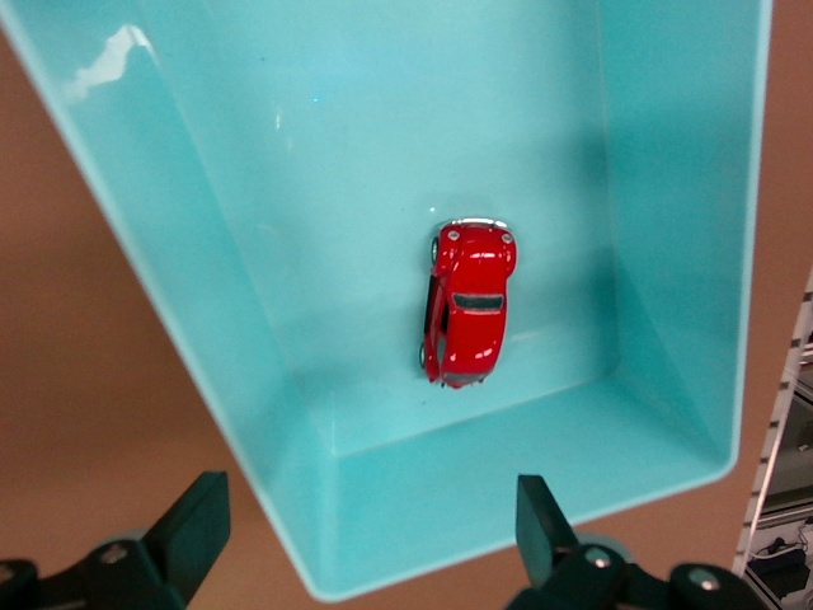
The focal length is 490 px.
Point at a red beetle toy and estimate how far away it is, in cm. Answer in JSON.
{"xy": [470, 300], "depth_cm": 27.6}
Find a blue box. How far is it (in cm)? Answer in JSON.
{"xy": [661, 254], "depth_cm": 26.9}
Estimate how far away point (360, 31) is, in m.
0.239
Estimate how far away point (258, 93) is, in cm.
24.3
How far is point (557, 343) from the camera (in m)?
0.335
